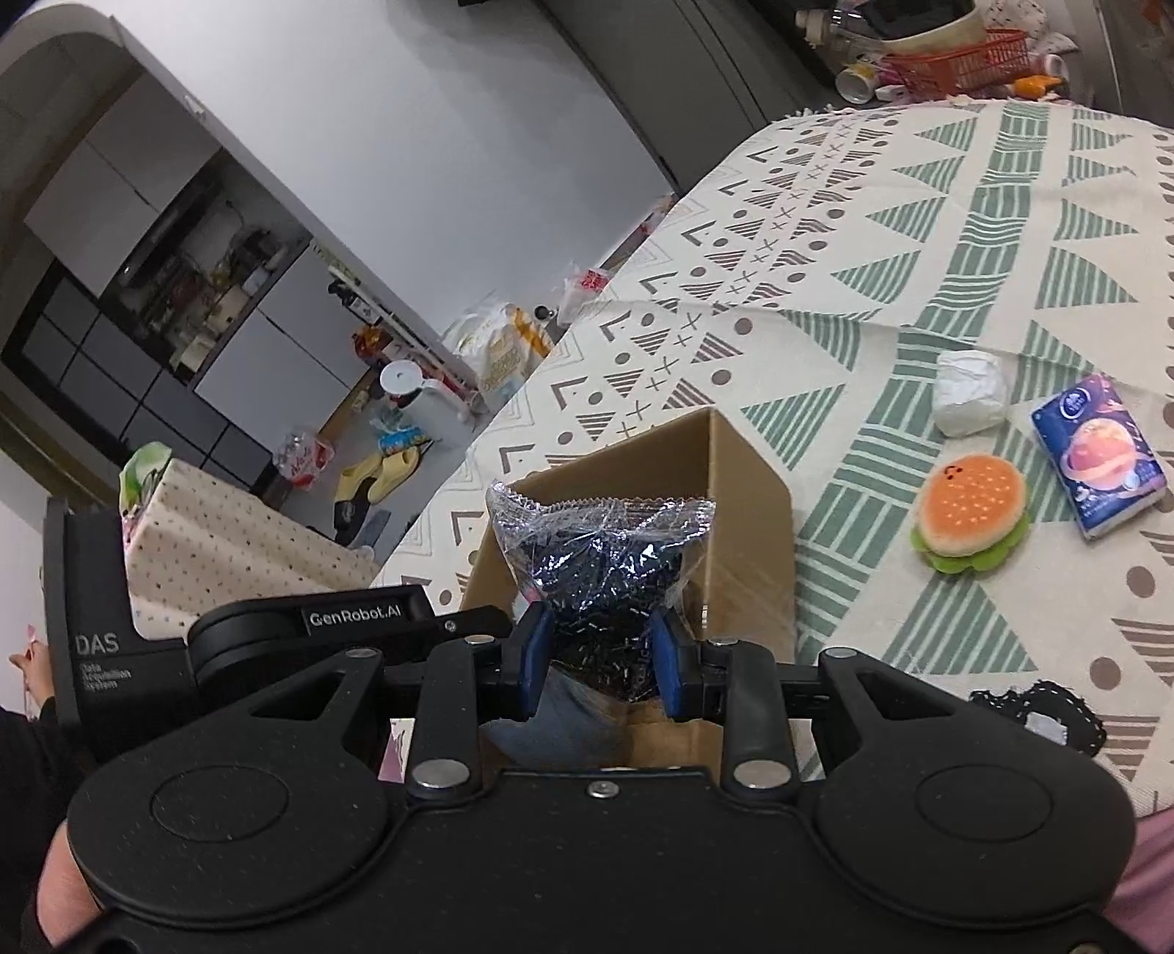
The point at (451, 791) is 21.5 centimetres above the table.
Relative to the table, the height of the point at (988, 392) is 2.5 centimetres.
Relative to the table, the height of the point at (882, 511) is 0.0 centimetres.
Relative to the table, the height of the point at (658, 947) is 21.2 centimetres.
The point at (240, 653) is 21.6 centimetres above the table.
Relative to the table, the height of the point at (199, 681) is 22.2 centimetres.
